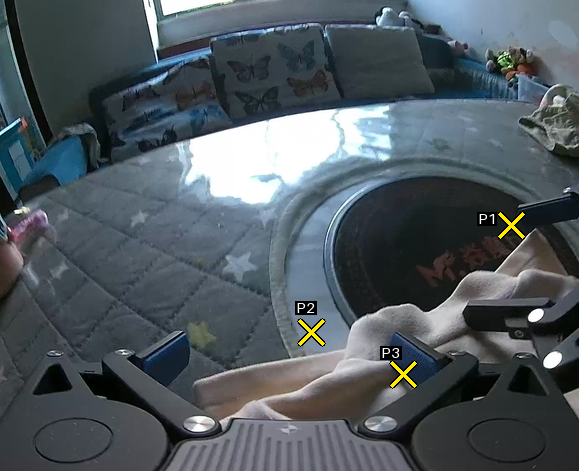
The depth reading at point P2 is one hundred seventy-four millimetres.
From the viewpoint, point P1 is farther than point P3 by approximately one hundred eleven millimetres.
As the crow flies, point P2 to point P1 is two hundred eight millimetres.
